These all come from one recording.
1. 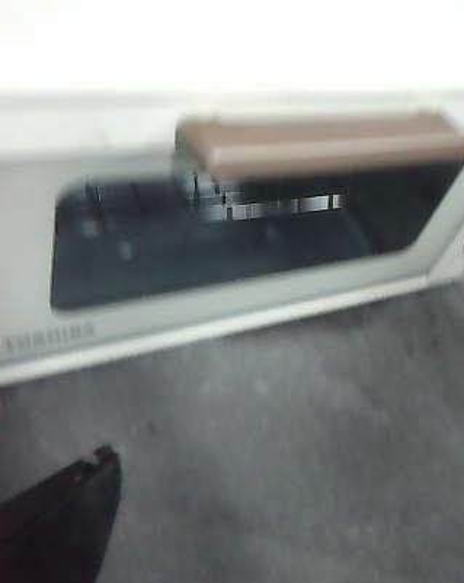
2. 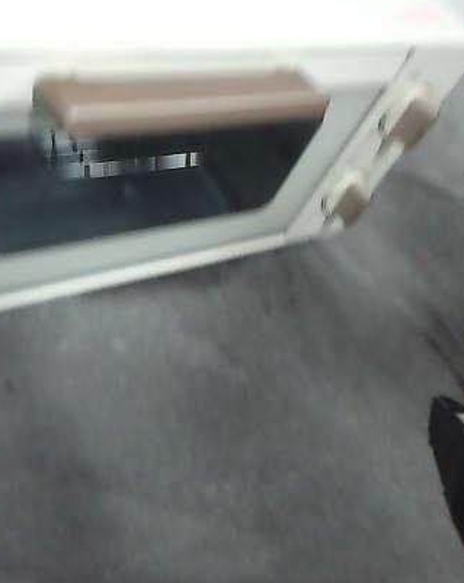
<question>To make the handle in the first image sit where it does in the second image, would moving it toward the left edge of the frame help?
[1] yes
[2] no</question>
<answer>[1] yes</answer>
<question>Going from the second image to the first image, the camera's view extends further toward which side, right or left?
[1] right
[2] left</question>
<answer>[2] left</answer>
